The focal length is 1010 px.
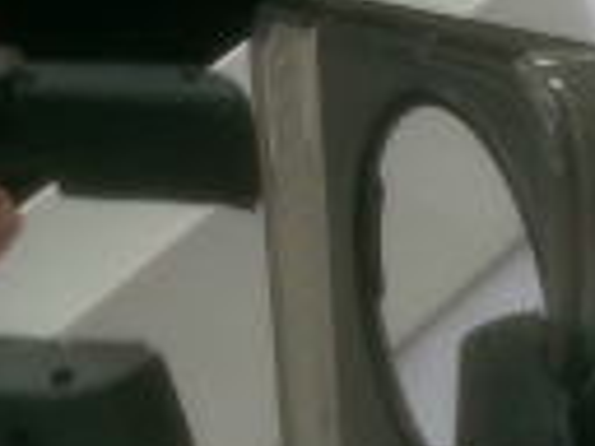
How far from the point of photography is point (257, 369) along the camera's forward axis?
34.1 cm

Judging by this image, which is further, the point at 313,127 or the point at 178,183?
the point at 178,183

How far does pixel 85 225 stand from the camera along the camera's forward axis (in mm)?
402

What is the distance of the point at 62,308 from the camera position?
1.325 ft

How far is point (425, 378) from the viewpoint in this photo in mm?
348

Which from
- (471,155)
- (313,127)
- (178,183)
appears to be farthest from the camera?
(471,155)

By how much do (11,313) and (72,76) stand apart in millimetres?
214

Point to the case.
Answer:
(592, 160)

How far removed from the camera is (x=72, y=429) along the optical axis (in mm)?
143

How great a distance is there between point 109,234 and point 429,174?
0.429ft

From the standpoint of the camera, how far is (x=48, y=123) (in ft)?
0.648

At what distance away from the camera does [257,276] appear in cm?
33.1

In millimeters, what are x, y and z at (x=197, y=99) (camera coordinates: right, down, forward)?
(-17, -22, 193)

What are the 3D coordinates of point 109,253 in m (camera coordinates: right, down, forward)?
(-0.069, 0.013, 0.407)

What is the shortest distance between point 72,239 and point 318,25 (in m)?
0.294

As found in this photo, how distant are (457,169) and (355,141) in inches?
9.18

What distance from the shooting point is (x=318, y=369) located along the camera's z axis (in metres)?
0.160
